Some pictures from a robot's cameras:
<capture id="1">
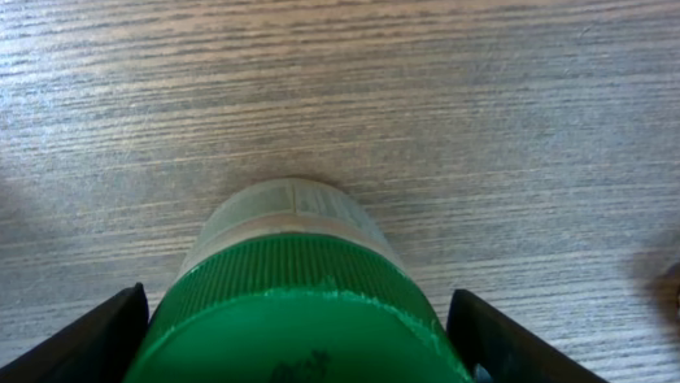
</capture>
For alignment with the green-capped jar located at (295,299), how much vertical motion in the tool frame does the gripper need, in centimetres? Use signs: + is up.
2.3
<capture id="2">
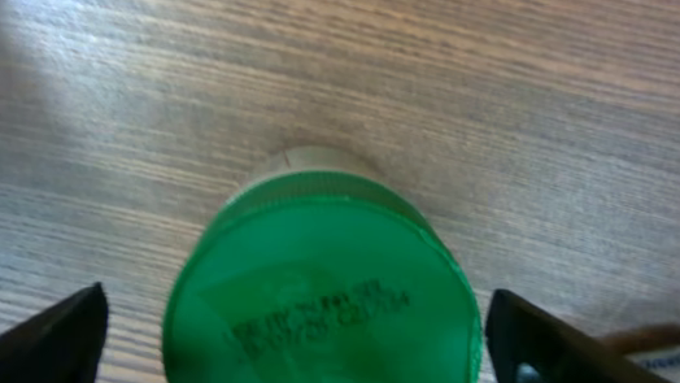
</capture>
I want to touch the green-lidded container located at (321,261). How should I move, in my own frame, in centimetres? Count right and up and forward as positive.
(0.5, 1.8, -0.5)
